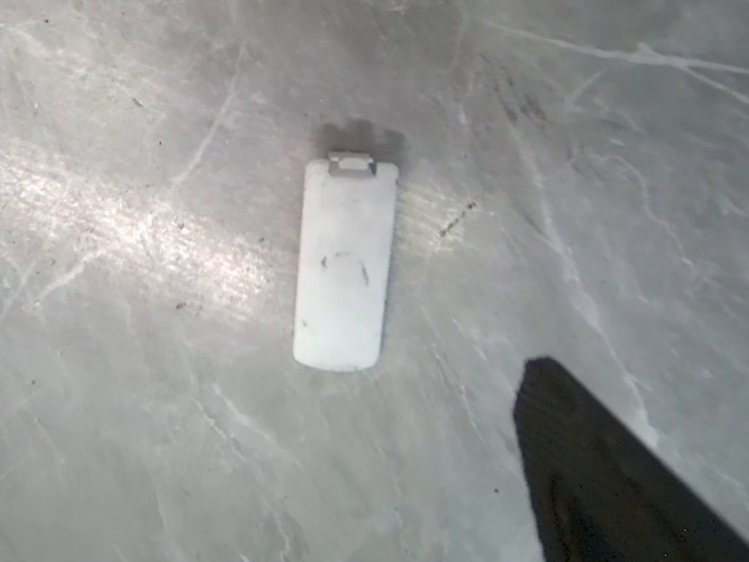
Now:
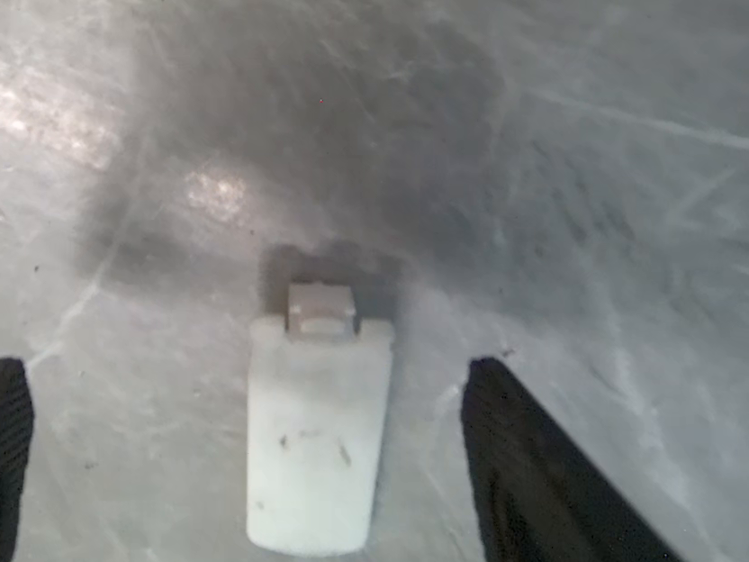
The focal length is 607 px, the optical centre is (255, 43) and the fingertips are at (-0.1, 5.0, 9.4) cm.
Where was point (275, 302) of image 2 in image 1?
[320, 157]
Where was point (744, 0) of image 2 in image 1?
out of view
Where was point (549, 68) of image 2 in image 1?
[487, 5]
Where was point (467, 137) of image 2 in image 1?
[441, 49]
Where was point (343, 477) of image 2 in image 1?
[363, 296]
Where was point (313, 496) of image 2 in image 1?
[342, 313]
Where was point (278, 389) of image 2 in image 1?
[322, 216]
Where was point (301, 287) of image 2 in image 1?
[336, 152]
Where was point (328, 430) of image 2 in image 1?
[354, 251]
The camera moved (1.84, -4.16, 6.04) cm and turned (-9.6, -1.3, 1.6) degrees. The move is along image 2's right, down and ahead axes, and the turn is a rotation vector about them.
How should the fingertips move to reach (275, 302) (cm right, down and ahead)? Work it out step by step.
In image 1: (320, 157)
Lens distortion: small
With the camera's turn undone = (320, 157) rotated by (9.6, 1.3, -1.6) degrees = (334, 52)
Shift in y = 52 - 302 = -250 px
Pixels from centre = 52 - 43 = 9 px
Depth = (focal length · move down - pixels from centre · move ahead) / shift = (607 · (-4.16) - 9 · 6.04) / (-250) = (-2525.12 - 54.36) / (-250) = -2579.48 / (-250) = 10.3 cm
Right of the camera ≈ 0.3 cm
Down from the camera ≈ 4.1 cm
Offset = (right, down, depth) - fingertips = (0.3, 4.1, 10.3) - (-0.1, 5.0, 9.4) = (0.4, -0.9, 0.9) cm
Would the fingertips close on that exact spot? maybe
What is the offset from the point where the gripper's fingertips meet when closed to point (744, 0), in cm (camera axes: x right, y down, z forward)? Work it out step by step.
In image 1: out of view, so can't triangulate
Estimated depth ≈ 9.0 cm
Right of the camera = (x - centre x) · depth / focal length = (744 - 255) · 9.0 / 607 = 7.3 cm
Down from the camera = (y - centre y) · depth / focal length = (0 - 43) · 9.0 / 607 = -0.6 cm
Offset = (right, down, depth) - fingertips = (7.3, -0.6, 9.0) - (-0.1, 5.0, 9.4) = (7.4, -5.6, -0.4) cm
Would the fingertips close on that exact spot? no
